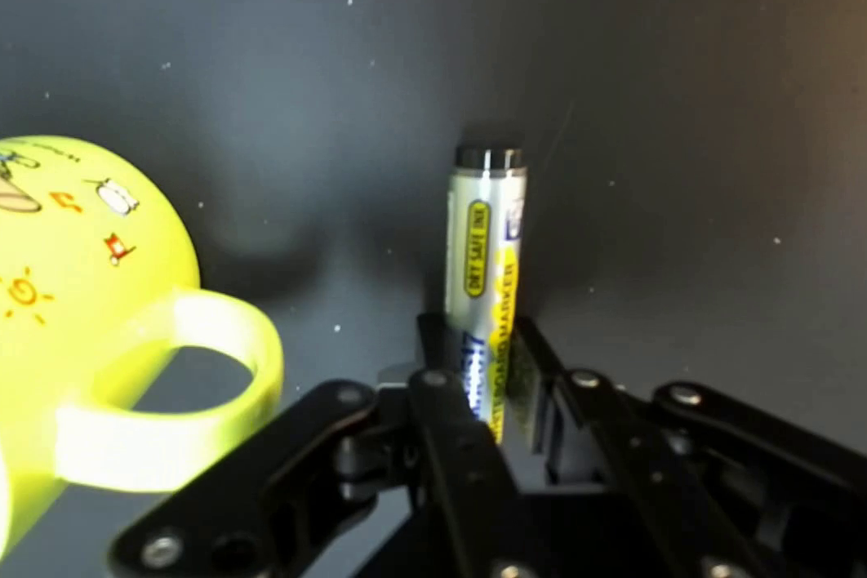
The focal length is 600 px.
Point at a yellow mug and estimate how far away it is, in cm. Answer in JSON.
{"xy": [28, 305], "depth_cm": 10.8}
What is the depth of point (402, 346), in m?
0.185
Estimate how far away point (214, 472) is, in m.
0.097
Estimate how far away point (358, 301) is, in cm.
18.1
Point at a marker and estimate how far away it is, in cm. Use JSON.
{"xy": [489, 175], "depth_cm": 14.6}
